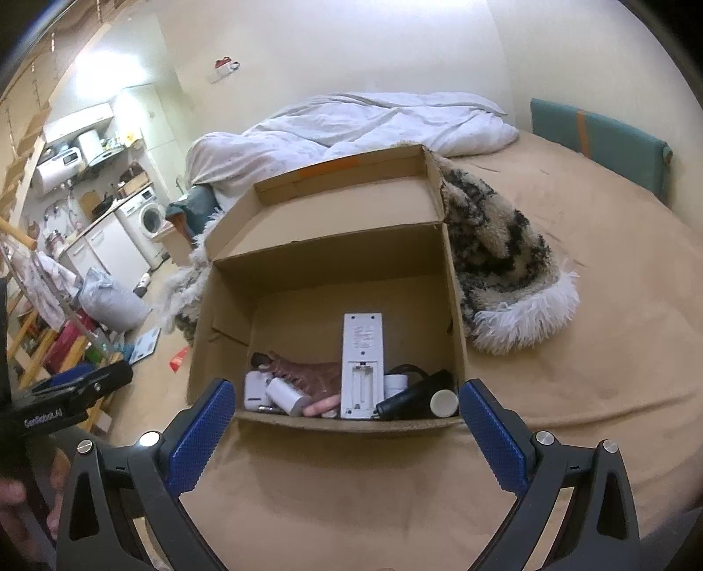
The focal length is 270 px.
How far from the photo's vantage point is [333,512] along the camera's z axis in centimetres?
20.7

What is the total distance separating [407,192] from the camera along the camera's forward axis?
0.31m

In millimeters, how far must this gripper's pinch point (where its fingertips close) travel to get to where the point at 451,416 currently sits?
151

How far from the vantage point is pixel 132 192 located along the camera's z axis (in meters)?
2.06

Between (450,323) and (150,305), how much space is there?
226.2 centimetres

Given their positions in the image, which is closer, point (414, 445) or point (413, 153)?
point (414, 445)

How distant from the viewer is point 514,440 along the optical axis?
6.5cm

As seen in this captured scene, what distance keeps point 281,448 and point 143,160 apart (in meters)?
3.45

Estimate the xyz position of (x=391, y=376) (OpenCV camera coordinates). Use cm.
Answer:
(4.3, 7.5, 27.4)

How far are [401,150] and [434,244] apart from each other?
0.598 feet

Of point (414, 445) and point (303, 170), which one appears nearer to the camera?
point (414, 445)

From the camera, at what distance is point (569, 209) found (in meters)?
0.45

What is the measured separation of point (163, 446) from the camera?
60mm

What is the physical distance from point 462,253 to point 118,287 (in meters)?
2.11

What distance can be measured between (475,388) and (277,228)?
296 millimetres

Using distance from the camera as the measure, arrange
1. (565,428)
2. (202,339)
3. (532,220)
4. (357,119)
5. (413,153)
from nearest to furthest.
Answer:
1. (565,428)
2. (202,339)
3. (413,153)
4. (532,220)
5. (357,119)

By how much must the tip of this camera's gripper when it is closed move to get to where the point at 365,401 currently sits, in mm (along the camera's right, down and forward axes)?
(15, 61, 132)

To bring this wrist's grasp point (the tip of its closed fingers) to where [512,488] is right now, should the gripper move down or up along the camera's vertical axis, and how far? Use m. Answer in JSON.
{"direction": "down", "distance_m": 0.019}

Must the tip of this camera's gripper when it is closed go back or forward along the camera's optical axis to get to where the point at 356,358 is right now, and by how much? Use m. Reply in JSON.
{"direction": "forward", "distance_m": 0.157}

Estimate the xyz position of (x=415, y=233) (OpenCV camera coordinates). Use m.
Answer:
(0.065, -0.071, 0.256)

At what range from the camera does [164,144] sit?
229.8cm

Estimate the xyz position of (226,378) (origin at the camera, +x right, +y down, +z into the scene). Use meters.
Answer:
(-0.159, 0.094, 0.313)

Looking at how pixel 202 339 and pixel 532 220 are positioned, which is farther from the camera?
pixel 532 220

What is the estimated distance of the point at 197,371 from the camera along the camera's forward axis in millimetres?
267

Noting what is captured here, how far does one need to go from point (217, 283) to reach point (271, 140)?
1.05 m

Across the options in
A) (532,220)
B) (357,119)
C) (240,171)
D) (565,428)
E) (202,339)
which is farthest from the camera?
(357,119)

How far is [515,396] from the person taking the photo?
24.2 centimetres
